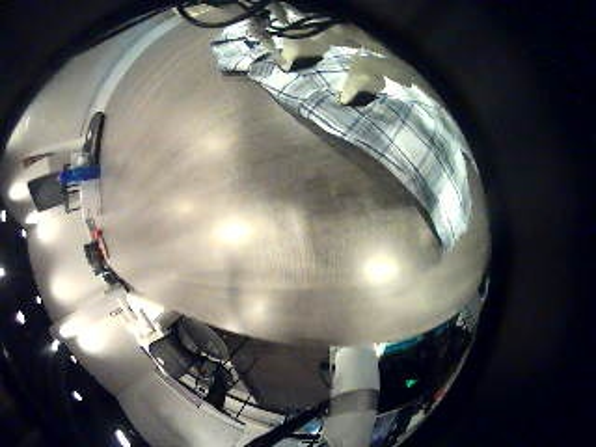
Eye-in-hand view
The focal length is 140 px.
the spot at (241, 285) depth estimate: 7 inches
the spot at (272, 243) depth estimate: 6 inches
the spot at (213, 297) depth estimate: 9 inches
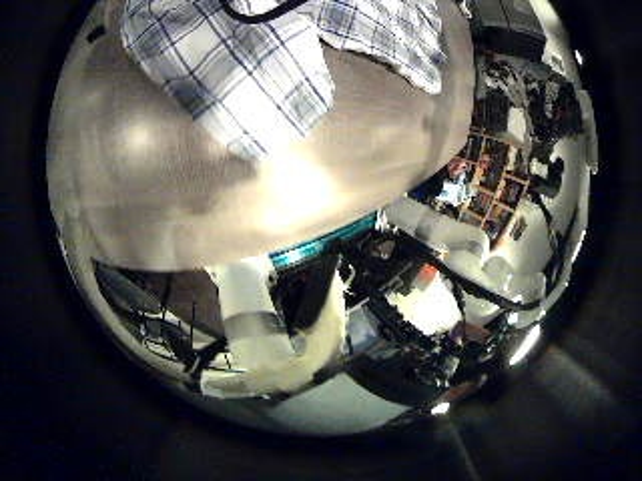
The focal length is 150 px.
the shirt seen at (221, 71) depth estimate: 3 inches
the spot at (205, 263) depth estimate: 5 inches
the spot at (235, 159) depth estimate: 5 inches
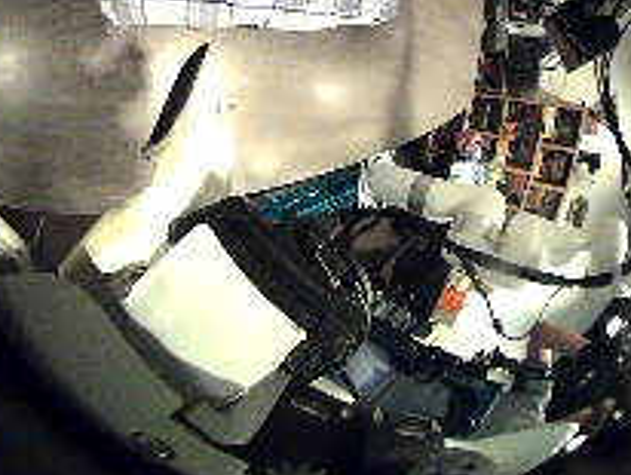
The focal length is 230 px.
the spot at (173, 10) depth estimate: 4 inches
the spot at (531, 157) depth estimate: 67 inches
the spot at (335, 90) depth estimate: 10 inches
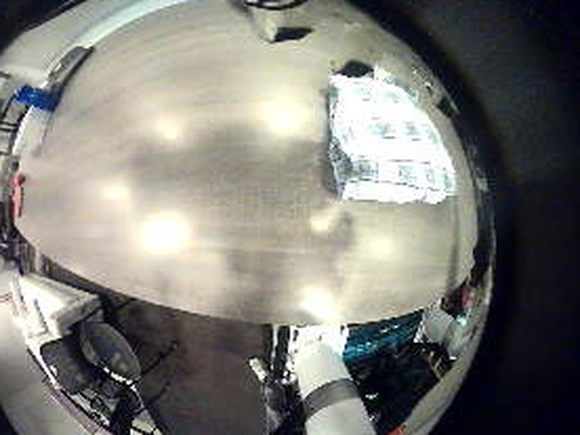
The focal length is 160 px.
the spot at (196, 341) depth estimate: 30 inches
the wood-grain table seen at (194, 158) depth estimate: 7 inches
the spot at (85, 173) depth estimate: 5 inches
